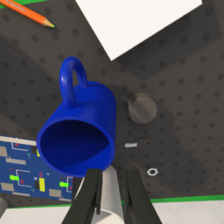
Compare the depth of the cylinder at (142,108) and the book at (12,167). Which is farther?
1. the book 2. the cylinder
Answer: 1
Compare the depth of the nut at (152,171) and the mug at (76,136). Which is farther?
1. the mug 2. the nut
Answer: 2
Compare the depth of the spot at (223,219) and the spot at (170,41). Which is farther?
1. the spot at (170,41) 2. the spot at (223,219)
Answer: 2
Compare the depth of the spot at (49,39) and the spot at (43,214). Which is farther?
1. the spot at (43,214) 2. the spot at (49,39)
Answer: 1
Quick check: how far is the mug at (76,136) from the book at (12,167)?
1. 7.0 cm 2. 10.2 cm 3. 14.9 cm 4. 4.8 cm
Answer: 3
What distance separates the pencil at (25,12) from the camera?
1. 38.4 cm 2. 24.8 cm 3. 59.6 cm 4. 15.9 cm
Answer: 4
